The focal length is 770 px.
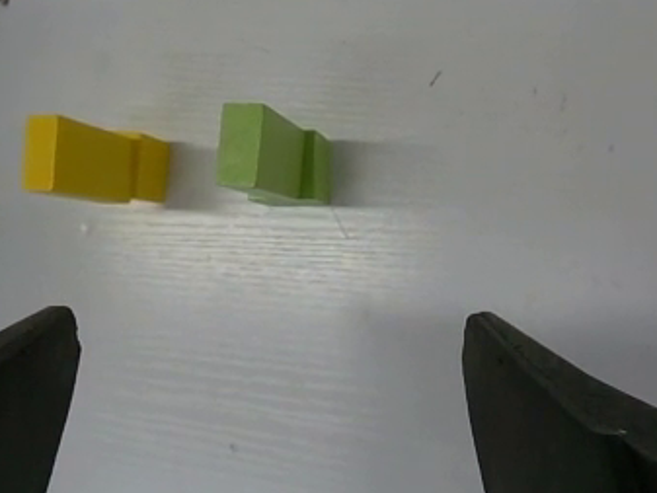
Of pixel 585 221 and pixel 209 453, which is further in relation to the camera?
pixel 209 453

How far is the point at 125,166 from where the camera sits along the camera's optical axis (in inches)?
11.06

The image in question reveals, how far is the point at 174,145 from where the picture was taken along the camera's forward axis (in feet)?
1.01

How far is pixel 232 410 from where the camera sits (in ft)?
0.98

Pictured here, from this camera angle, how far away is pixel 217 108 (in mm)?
304

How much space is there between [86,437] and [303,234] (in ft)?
0.41

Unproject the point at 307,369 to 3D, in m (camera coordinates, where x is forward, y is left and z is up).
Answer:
(0.293, 0.009, -0.047)

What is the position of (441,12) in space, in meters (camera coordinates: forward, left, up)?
(0.285, -0.042, 0.087)

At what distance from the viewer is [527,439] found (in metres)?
0.11

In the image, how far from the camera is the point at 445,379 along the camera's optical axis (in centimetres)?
28.1

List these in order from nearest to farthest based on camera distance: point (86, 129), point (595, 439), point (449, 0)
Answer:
1. point (595, 439)
2. point (86, 129)
3. point (449, 0)

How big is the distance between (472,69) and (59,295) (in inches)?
7.48

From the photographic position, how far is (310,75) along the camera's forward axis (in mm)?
295

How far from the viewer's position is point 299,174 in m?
0.27

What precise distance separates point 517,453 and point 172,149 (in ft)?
0.74

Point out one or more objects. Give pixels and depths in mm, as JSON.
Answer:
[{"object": "yellow block", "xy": [96, 158], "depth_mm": 261}, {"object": "light green block", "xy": [271, 152], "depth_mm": 234}]

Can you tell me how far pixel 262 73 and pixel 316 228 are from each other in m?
0.07

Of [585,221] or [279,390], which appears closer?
[585,221]
